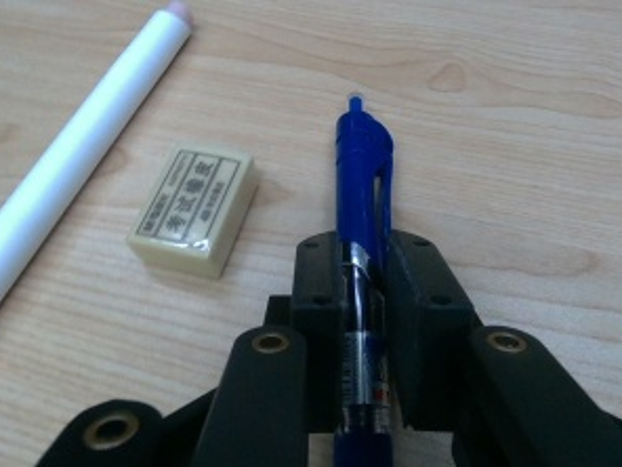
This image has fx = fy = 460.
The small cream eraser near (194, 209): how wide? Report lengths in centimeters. 2.4 cm.
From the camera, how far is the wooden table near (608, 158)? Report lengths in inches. 5.2 in.
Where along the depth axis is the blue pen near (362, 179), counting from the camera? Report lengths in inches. 4.1 in.
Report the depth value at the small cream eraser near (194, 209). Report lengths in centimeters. 11.3 cm.
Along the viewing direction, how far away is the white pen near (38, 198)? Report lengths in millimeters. 119 mm.
